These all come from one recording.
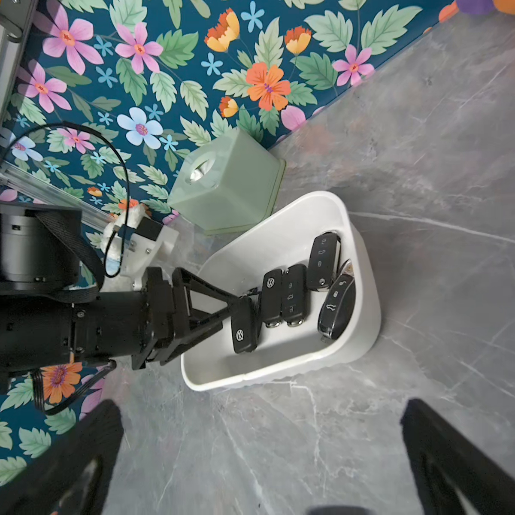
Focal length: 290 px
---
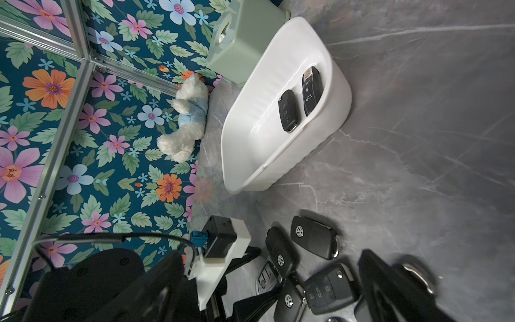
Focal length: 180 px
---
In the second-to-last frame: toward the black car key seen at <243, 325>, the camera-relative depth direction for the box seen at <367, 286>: farther
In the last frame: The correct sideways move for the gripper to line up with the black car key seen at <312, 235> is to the right.
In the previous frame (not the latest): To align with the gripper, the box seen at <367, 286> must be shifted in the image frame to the left.
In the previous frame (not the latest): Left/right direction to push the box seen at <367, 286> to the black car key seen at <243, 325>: left.
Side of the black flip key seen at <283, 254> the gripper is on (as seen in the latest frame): left
